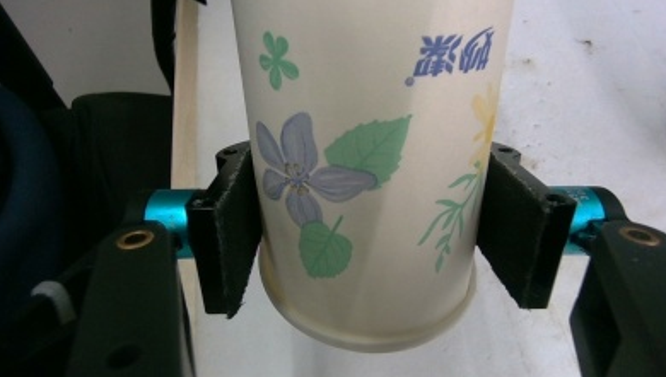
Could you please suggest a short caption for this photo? Gripper holding a floral paper cup
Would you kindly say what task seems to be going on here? A gripper seems to be grasping a cup, perhaps to pick it up or put it down.
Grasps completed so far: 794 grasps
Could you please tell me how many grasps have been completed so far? So far, 794 grasps have been completed.
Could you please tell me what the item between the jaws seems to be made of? Paper or thin card
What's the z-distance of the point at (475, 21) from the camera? roughly 6.5 centimeters
